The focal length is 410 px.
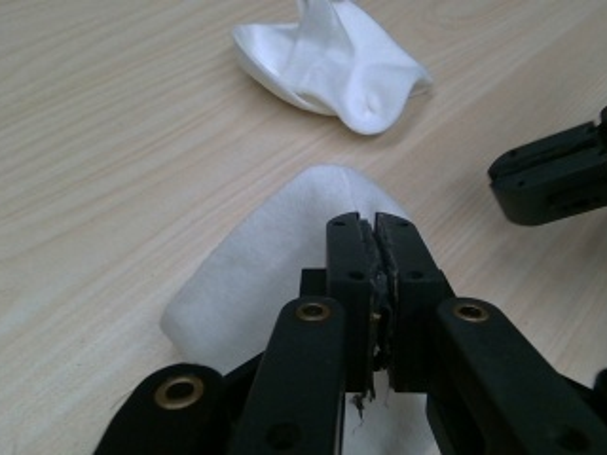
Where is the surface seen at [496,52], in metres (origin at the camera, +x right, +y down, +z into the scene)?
(0.128, -0.117, 0.264)

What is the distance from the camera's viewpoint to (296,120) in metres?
0.22

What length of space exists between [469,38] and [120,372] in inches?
10.98

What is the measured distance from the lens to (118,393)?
14.1cm

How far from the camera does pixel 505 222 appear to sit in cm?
18.9

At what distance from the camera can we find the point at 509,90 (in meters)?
0.24

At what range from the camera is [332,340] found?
0.214ft

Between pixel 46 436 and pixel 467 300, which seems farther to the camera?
pixel 46 436

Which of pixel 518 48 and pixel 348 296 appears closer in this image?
pixel 348 296

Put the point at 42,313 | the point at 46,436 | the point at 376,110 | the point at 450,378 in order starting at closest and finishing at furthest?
the point at 450,378, the point at 46,436, the point at 42,313, the point at 376,110

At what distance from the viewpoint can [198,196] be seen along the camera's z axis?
186 millimetres

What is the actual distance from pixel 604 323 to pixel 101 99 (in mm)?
257

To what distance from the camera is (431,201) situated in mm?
193

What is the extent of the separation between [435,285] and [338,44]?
183mm

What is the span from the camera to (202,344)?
0.437 ft

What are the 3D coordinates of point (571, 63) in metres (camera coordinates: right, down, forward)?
(0.182, -0.111, 0.264)

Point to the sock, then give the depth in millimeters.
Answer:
(262, 264), 132 millimeters

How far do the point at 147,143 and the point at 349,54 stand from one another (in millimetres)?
119
